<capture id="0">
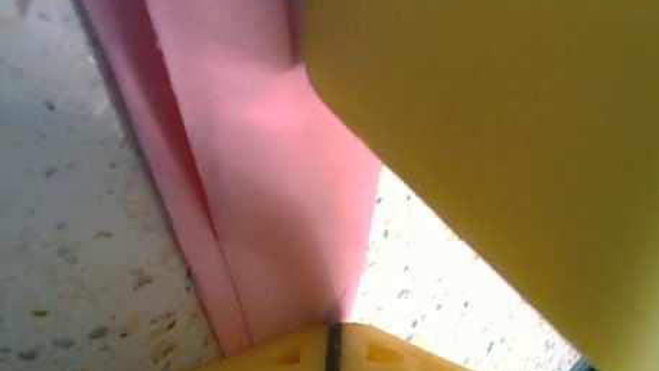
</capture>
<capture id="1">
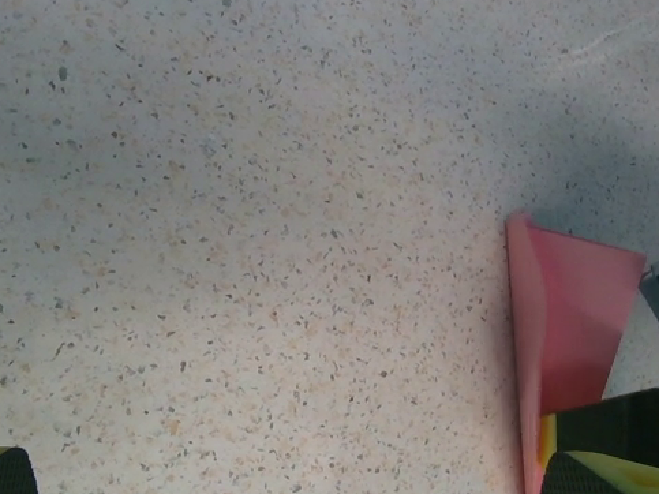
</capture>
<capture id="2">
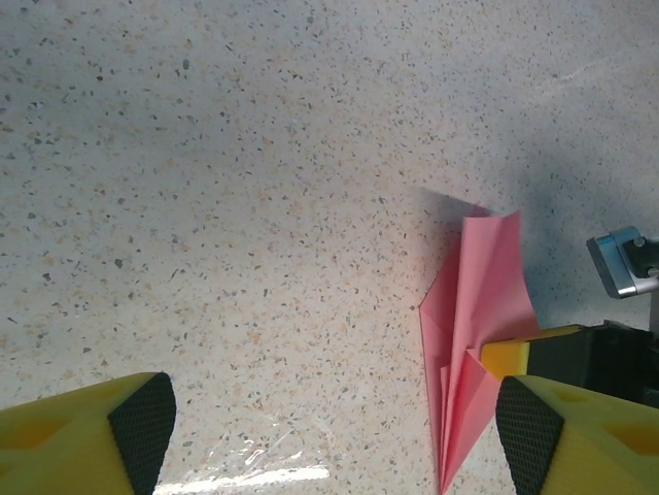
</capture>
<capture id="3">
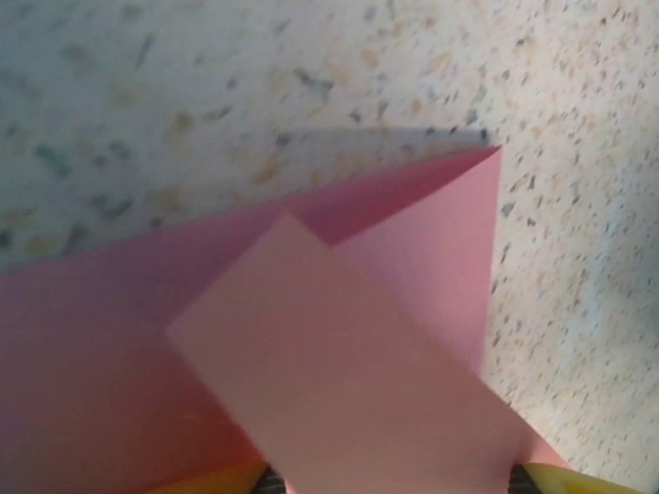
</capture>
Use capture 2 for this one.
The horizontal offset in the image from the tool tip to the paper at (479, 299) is 10.0 cm right.
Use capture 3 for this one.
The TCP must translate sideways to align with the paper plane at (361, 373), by 0.6 cm left.
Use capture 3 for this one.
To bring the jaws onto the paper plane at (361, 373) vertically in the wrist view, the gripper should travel 1.7 cm up.
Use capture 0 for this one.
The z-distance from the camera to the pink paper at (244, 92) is 6.2 cm.
